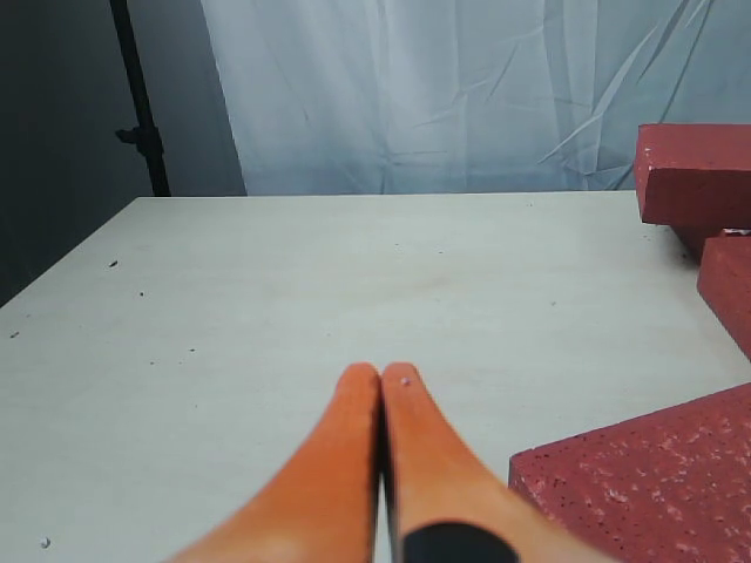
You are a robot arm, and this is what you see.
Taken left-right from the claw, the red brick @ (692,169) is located 24.6 cm right.
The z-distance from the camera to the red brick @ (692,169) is 45.2 cm.
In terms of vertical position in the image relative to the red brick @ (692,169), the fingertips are further down.
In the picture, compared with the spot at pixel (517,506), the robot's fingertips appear higher.
